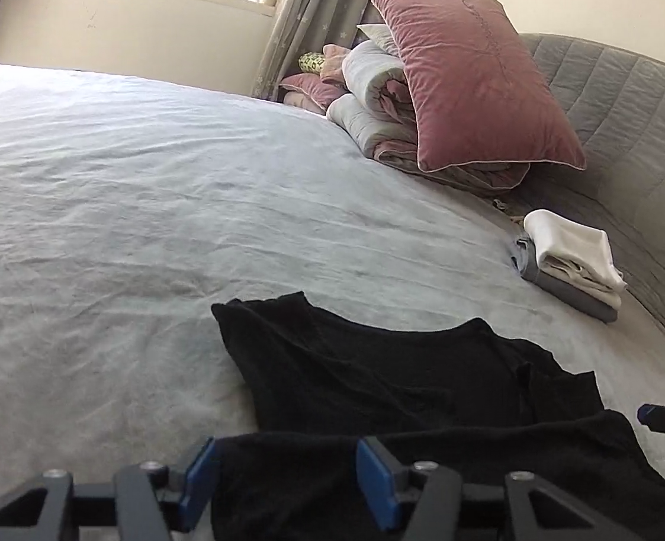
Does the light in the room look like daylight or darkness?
Daylight

Which is the far one, the dusty-pink velvet pillow at (475,83) or the surface at (348,386)?
The dusty-pink velvet pillow at (475,83)

Please report the distance between the lens and the grey bed at (53,219). A rough figure will do.
315 mm

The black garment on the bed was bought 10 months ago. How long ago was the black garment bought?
10 months ago

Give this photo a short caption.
Robot gripper over a black garment on a bed

The surface at (281,423): more than 100 mm from the lens or not? Write 1 for yes and 0 for no.
1

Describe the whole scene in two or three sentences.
A black garment lies on a bed covered with a grey sheet, with dark gripper parts with blue tips in the foreground. A small stack of folded cloth sits to the right. Folded bedding and pink pillows are piled near a padded headboard and a curtain.

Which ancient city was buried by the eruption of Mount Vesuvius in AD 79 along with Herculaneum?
Pompeii was buried by the eruption.

